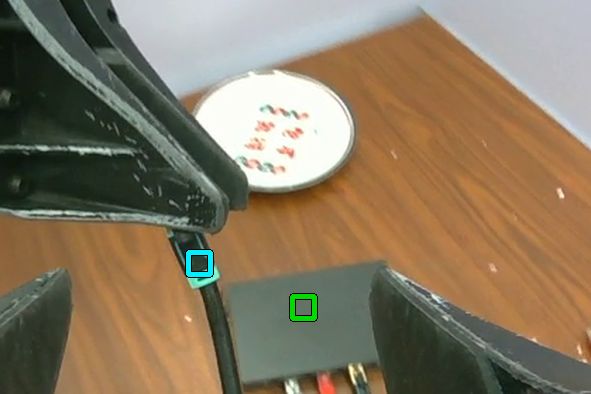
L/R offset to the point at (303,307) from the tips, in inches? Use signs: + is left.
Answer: -3
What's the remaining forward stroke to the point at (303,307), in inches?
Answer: 7
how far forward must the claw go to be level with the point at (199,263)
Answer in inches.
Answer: 1
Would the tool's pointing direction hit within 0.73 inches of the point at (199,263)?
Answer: No
